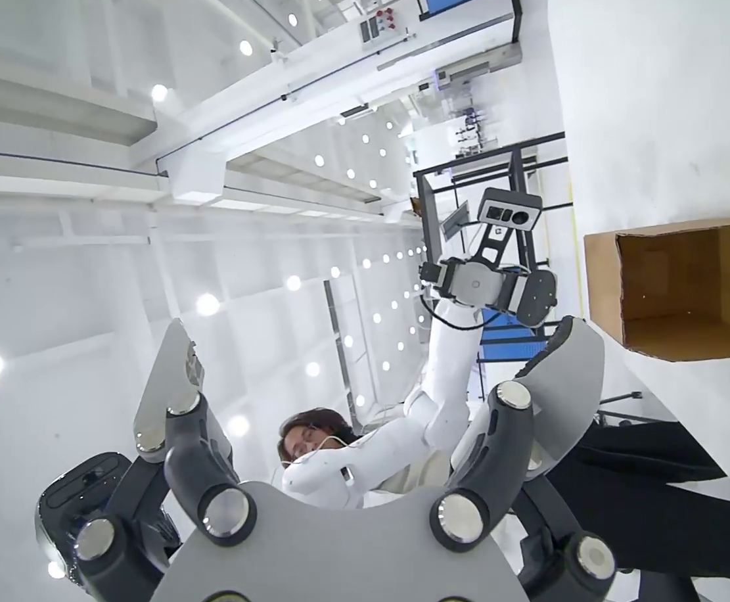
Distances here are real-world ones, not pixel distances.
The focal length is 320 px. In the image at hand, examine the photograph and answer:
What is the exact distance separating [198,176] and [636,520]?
133.69 inches

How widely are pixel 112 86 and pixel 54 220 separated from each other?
3.978 feet

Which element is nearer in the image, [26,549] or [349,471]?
[349,471]

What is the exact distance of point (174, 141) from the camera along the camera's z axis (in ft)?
9.081

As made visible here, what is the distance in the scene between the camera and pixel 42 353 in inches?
83.58

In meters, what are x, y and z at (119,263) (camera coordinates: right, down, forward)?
(-2.085, -0.304, 2.590)

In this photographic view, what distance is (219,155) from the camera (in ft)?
9.697

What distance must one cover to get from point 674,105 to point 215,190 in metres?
3.259

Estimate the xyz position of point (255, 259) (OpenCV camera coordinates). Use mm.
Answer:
(-1317, -465, 3675)

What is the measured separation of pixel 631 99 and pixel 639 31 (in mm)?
66

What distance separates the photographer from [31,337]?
208.5cm

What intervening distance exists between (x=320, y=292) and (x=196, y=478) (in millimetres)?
4414

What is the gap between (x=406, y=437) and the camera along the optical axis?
1.818 feet

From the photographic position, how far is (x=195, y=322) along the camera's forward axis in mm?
2980

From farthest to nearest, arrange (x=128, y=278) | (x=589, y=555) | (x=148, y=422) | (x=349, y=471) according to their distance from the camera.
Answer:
(x=128, y=278) > (x=349, y=471) > (x=148, y=422) > (x=589, y=555)

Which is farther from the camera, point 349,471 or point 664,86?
point 349,471

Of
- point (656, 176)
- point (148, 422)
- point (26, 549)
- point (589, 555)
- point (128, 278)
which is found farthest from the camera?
point (128, 278)

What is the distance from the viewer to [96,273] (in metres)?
2.456

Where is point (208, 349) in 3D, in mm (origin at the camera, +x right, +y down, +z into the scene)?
(-1537, 481, 3025)

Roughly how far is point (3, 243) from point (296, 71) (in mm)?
2589

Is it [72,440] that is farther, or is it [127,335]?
[127,335]

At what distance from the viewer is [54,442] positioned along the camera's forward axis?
2.104 metres

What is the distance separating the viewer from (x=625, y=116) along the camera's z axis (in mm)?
338
